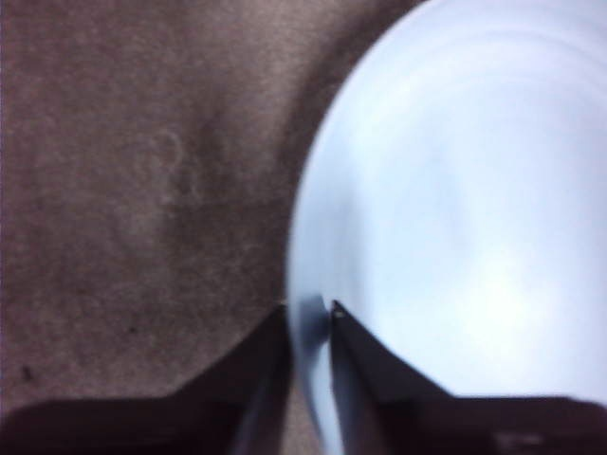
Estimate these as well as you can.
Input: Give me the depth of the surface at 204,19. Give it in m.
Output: 0.140 metres
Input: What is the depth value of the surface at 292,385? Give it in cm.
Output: 14.3 centimetres
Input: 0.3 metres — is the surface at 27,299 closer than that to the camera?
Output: yes
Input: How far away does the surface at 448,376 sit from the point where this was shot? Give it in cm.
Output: 14.9 centimetres
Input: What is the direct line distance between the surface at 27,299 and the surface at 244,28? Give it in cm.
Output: 10.6 centimetres
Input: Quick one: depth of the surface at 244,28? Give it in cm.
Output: 14.4 centimetres
